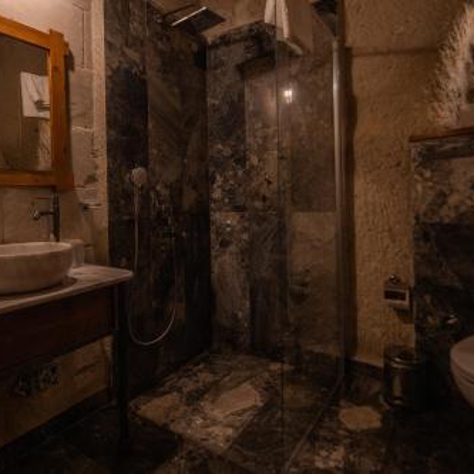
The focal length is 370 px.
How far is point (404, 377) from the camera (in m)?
1.772
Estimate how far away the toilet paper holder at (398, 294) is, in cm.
195.5
